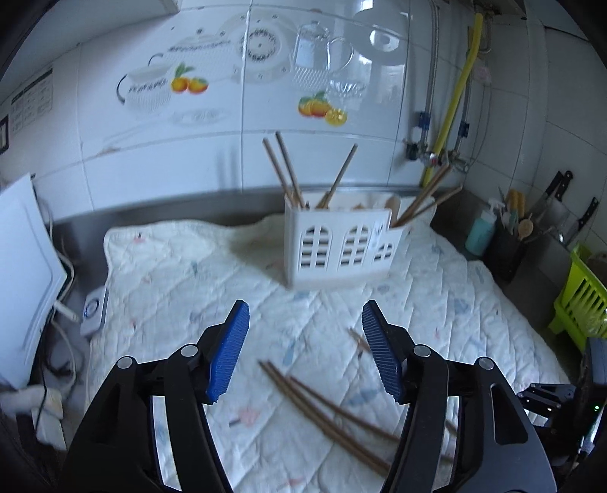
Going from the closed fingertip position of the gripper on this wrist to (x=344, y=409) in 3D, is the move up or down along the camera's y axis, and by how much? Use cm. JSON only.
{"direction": "down", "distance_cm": 15.0}

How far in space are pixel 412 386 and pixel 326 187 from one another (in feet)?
1.43

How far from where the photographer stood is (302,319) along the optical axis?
32.2 centimetres

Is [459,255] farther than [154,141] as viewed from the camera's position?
Yes

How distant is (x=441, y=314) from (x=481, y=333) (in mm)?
87

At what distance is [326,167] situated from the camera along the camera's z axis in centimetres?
45.1

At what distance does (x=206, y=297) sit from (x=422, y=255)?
44.3cm

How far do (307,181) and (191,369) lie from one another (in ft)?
1.40

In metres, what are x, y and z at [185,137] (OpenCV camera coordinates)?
(-0.207, -0.185, 0.332)

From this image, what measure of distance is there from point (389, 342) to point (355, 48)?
47.7 centimetres

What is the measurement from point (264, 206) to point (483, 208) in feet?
1.98

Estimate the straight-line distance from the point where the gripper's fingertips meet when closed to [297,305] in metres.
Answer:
0.22

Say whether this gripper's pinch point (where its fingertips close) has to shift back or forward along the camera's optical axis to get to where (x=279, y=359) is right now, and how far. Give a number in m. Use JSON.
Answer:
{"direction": "forward", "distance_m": 0.134}

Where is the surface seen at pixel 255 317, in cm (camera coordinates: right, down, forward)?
(-7.1, 10.4, 31.7)

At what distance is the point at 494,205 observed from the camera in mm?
455

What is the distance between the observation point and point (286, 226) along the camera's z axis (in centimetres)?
33.5

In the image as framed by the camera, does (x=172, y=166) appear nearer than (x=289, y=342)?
No

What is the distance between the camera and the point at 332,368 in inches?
10.23

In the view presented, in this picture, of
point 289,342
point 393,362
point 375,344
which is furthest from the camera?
point 289,342

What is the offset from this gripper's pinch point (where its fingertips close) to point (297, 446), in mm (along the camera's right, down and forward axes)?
(-8, 172, 44)

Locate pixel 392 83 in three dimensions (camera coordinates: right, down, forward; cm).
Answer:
(18.1, -33.6, 37.8)

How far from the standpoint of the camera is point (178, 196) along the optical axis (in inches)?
15.04

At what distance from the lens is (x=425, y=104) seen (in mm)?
421

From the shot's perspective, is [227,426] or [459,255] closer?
[227,426]

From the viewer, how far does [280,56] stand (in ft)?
0.99

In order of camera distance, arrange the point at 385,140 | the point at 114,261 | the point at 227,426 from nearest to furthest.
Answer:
the point at 227,426, the point at 114,261, the point at 385,140

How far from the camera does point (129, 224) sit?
35.5 cm
